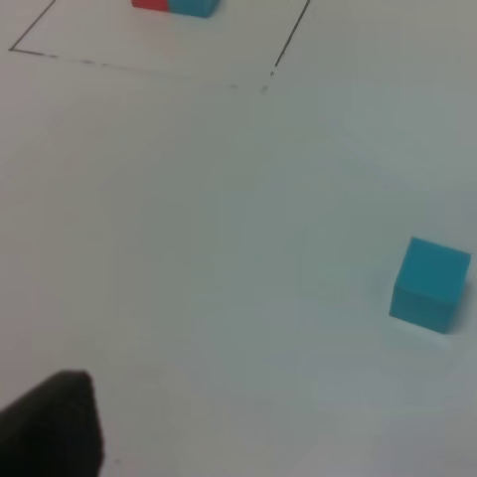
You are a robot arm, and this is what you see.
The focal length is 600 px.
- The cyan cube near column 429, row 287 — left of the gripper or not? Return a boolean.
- false
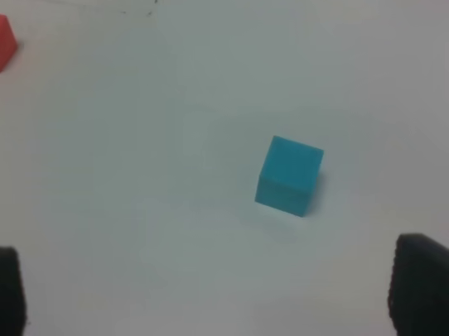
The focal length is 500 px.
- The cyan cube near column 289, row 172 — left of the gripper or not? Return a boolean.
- false
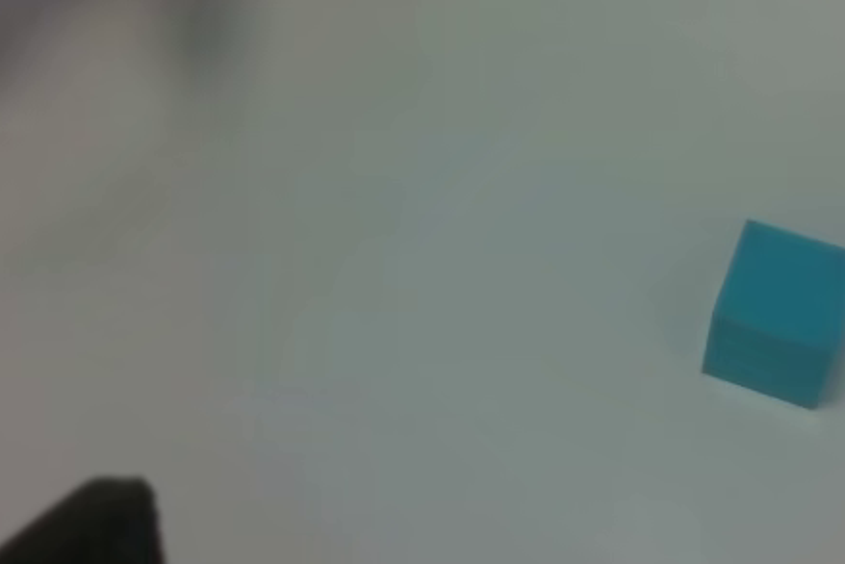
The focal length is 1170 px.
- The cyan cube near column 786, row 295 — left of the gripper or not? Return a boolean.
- false
